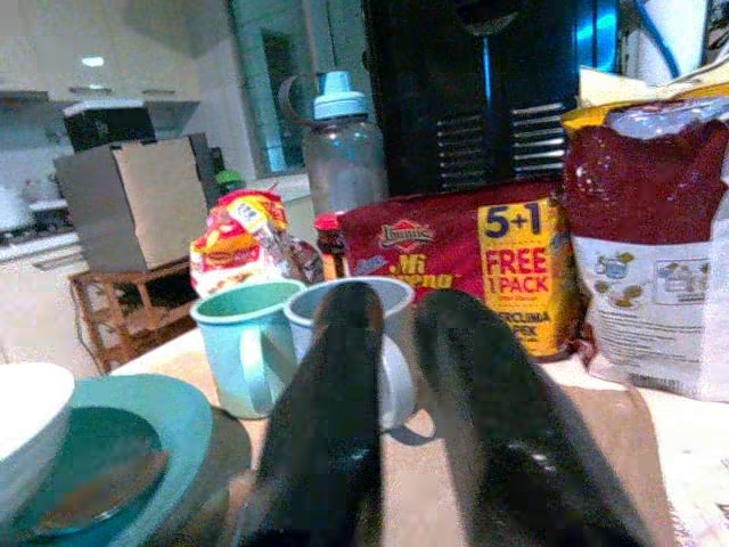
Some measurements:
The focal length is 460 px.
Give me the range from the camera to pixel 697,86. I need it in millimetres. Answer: ~375 mm
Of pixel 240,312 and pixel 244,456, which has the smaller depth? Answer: Pixel 244,456
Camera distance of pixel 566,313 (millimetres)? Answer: ~321 mm
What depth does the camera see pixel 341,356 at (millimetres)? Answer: ~70 mm
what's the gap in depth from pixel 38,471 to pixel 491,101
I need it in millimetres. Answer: ~286 mm
